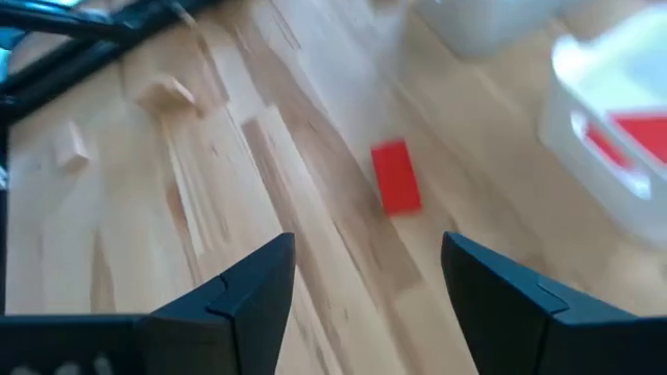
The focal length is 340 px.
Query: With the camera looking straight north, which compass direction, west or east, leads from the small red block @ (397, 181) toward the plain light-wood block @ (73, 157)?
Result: west
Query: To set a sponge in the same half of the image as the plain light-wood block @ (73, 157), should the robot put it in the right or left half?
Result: left
